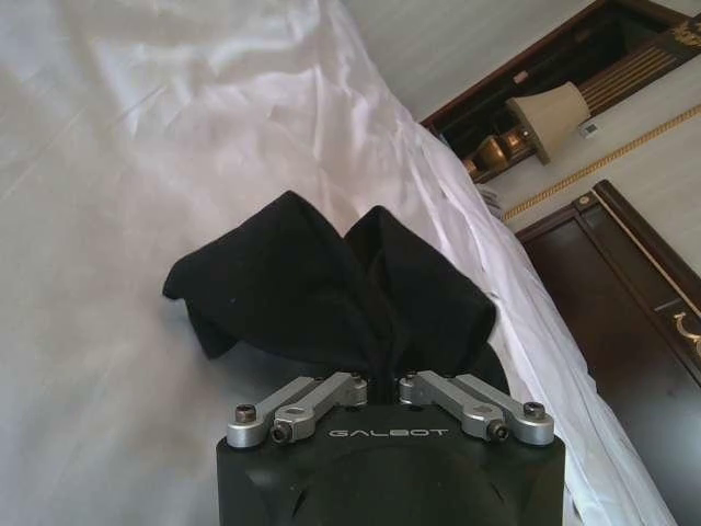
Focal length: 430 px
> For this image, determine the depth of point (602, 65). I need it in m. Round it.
3.2 m.
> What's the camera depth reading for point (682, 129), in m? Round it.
2.1 m.
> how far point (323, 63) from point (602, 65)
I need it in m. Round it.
3.4 m.
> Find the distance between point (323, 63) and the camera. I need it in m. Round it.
0.7 m.
